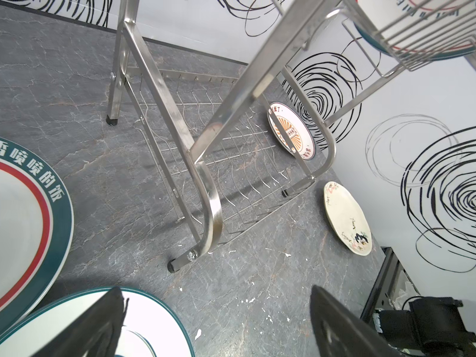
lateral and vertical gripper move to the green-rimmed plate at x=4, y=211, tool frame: Left 21 cm, down 3 cm
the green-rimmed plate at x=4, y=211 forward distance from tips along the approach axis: 11 cm
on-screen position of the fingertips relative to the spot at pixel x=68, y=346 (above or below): Above
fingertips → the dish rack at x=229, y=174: 32 cm
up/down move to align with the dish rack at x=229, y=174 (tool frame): Down 8 cm
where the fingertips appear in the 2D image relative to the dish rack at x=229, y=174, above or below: Below
